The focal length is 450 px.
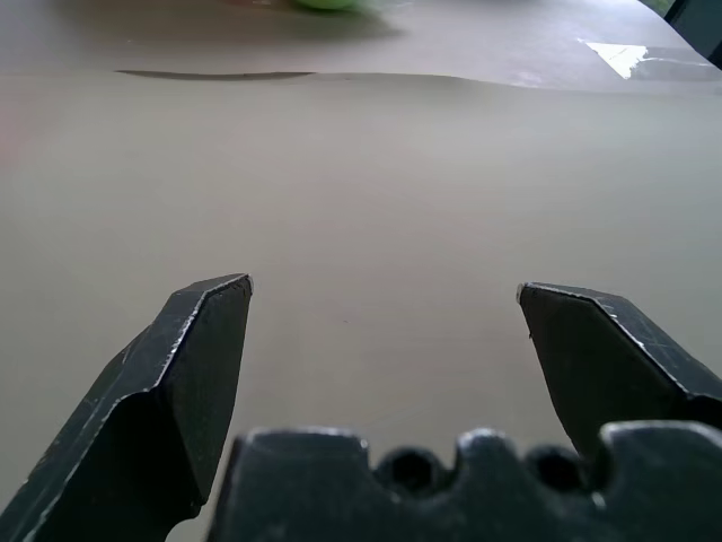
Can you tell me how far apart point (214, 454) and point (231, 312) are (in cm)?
2.5

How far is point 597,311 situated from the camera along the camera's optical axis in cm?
7.3

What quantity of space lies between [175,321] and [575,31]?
1.130ft

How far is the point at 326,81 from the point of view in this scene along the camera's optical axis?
220mm

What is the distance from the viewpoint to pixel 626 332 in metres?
0.068

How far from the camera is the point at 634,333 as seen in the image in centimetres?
6.7

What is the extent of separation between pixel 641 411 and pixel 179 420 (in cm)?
6.6

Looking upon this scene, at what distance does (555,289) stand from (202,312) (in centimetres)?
6.6

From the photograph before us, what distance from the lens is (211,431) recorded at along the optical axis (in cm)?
7.2

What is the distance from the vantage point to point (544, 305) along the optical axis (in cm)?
9.1

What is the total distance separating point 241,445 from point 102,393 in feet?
0.067

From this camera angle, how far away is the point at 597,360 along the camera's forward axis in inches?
2.87

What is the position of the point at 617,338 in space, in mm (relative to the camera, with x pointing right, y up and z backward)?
(41, -11, -69)

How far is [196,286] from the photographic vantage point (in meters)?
0.084

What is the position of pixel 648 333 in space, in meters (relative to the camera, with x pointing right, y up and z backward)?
(0.045, -0.010, -0.068)

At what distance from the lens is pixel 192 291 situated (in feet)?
0.259

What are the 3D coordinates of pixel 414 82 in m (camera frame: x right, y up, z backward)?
(0.030, 0.096, -0.227)
